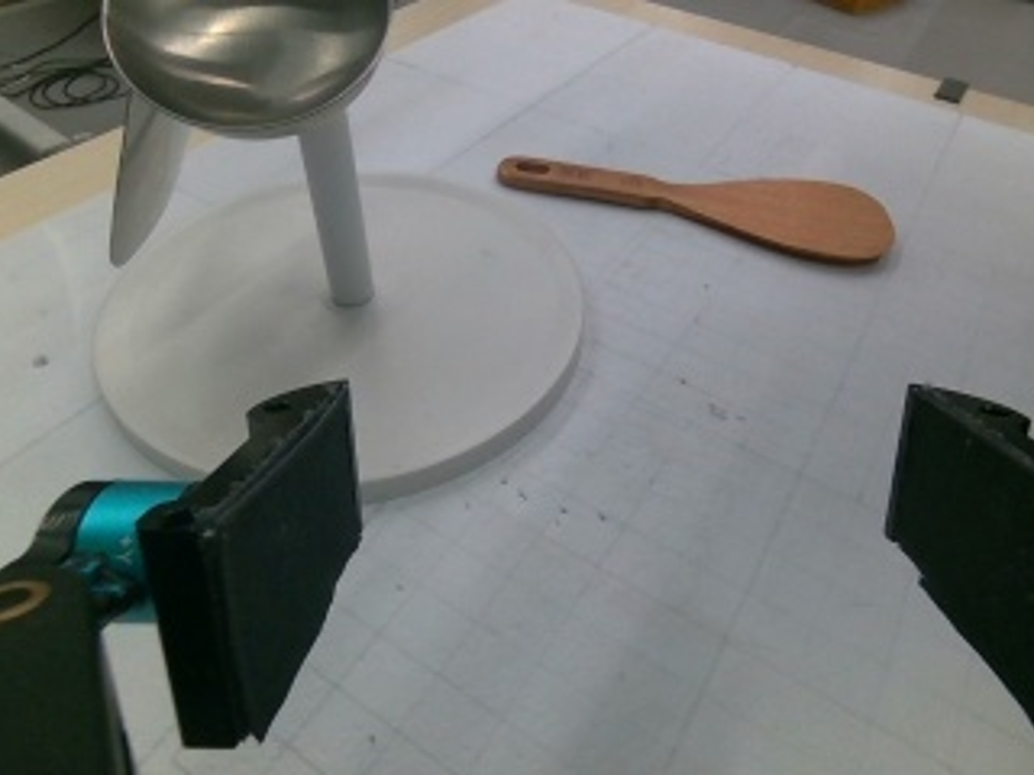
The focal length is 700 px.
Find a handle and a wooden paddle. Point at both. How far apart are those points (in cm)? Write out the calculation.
Handle: pixel (544, 175), depth ≈ 39.5 cm
Wooden paddle: pixel (815, 217), depth ≈ 38.7 cm
Gap across the image ≈ 15.2 cm
Depth gap = 39.5 - 38.7 = 0.8 cm
Straight-line distance = √(gap across the image² + depth gap²) = √(15.2² + 0.8²) = 15.2 cm
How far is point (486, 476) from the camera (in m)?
0.265
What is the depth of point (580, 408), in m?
0.291
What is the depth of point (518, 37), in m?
0.549
